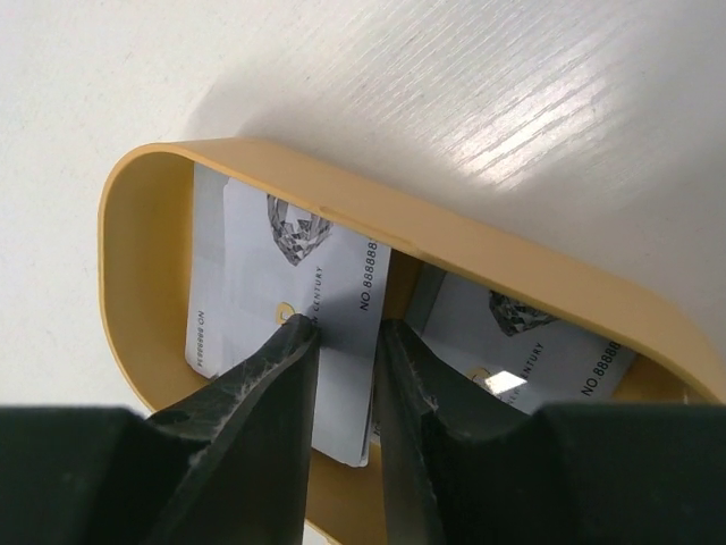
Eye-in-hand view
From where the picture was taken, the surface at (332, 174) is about 14 centimetres away.
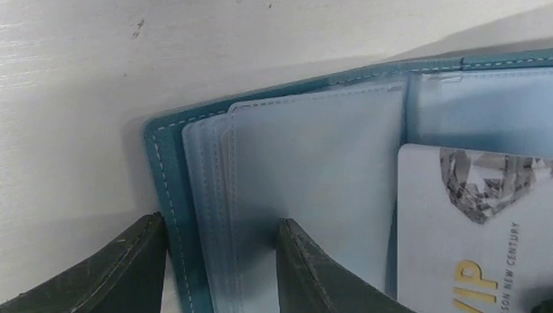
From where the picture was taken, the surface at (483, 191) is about 15 centimetres away.
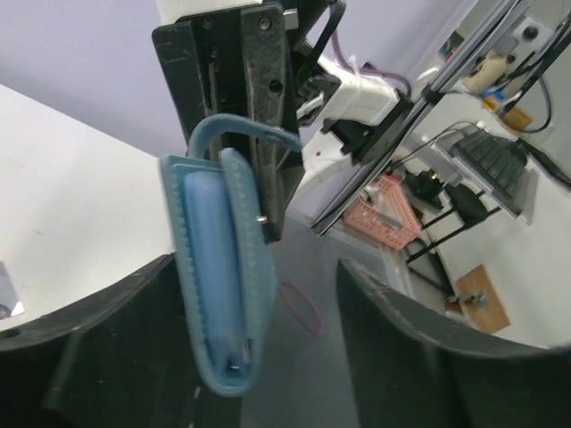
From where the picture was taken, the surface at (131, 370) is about 10 centimetres away.
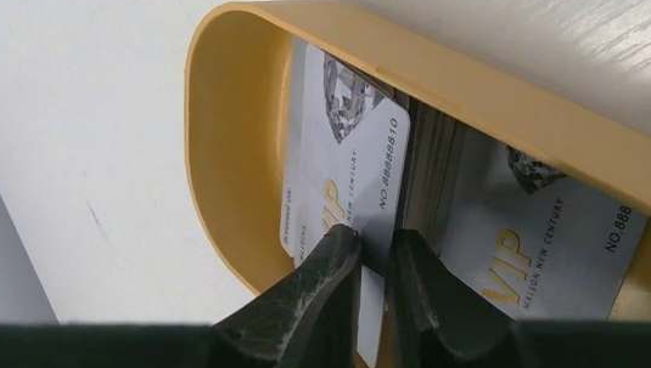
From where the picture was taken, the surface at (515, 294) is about 16 centimetres away.
